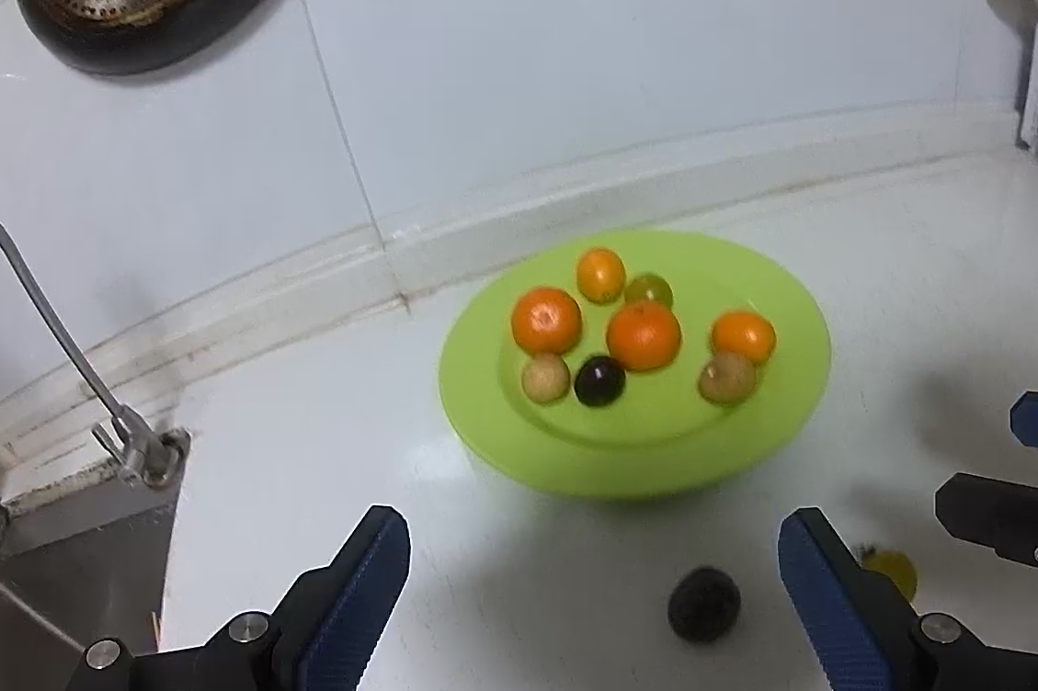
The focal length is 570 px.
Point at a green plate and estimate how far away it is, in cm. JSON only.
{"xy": [775, 402], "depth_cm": 26.6}
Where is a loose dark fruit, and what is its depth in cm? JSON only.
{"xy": [703, 606], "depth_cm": 18.9}
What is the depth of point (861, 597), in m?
0.08
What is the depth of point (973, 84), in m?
0.46
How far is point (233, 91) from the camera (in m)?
0.28
